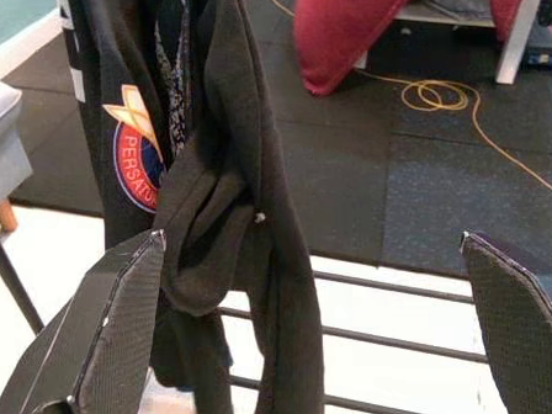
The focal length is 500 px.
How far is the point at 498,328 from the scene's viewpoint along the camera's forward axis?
0.312 feet

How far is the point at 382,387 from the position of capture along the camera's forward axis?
825 millimetres

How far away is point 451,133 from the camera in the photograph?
131.0 cm

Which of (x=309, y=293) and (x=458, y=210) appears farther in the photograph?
(x=458, y=210)

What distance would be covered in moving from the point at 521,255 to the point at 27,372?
86mm

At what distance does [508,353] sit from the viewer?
0.299 ft

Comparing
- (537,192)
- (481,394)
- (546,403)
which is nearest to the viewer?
(546,403)

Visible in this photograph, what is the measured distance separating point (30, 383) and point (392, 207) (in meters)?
1.079

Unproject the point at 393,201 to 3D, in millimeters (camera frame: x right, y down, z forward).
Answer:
(266, -15, 1125)

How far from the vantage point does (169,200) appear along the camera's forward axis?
253 mm

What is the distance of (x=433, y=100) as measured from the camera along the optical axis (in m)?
1.426

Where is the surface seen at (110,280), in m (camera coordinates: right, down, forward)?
(-0.029, 0.013, 0.086)

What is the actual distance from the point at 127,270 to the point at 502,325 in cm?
6.9

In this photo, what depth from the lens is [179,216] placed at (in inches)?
9.84

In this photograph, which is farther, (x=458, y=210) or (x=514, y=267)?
(x=458, y=210)

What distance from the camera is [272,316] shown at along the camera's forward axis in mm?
318

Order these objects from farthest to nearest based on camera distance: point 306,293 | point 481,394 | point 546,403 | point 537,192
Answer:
point 537,192 → point 481,394 → point 306,293 → point 546,403

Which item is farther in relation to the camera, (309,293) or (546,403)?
(309,293)

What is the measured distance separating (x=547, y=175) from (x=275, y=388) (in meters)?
1.063

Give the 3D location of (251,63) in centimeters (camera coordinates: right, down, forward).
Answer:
(-1.2, -7.2, 24.3)

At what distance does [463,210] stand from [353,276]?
312 millimetres

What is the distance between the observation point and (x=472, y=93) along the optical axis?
4.762 ft

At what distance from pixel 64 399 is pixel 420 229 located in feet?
3.439
